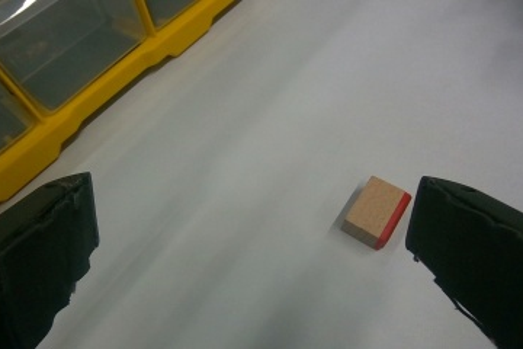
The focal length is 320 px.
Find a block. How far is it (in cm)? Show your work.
Position in the image: (376, 211)
Opposite edges: (359, 241), (391, 185)
Apparent span = sqrt((391 - 359)**2 + (241 - 185)**2) = 64 px
True span ~ 3.7 cm
Distance from the camera = focal length * true span / apparent span = 320 * 3.7 / 64 = 18.5 cm
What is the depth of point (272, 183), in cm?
21.1
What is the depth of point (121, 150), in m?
0.25
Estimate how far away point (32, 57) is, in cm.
21.2
